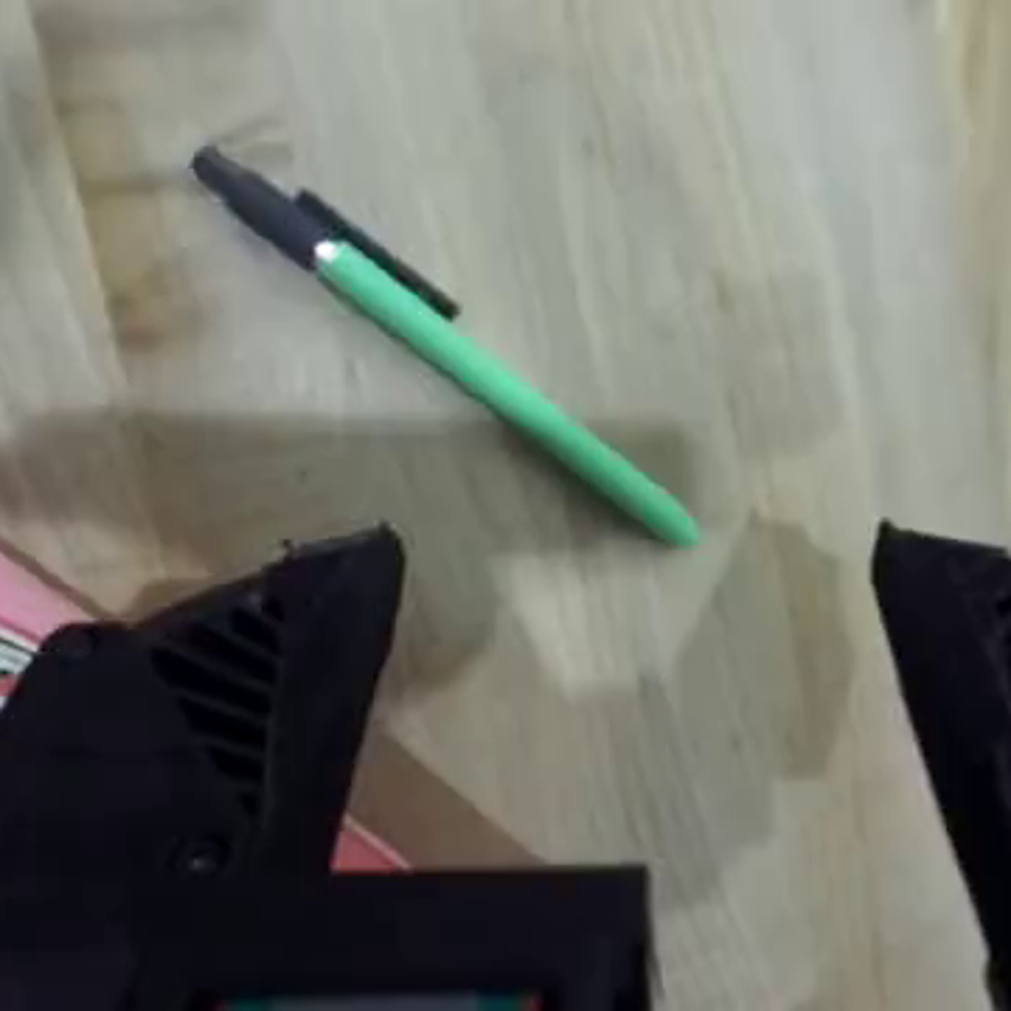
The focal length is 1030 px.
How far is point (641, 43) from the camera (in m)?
0.26
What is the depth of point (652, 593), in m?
0.27
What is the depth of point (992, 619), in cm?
13.5
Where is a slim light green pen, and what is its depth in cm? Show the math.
Pixel: (349, 271)
Edges: (315, 246), (694, 541)
Apparent span = √((694 − 315)² + (541 − 246)²) = 480 px
Actual span ≈ 11.5 cm
Distance = focal length × actual span ÷ apparent span = 1030 × 11.5 ÷ 480 = 24.7 cm
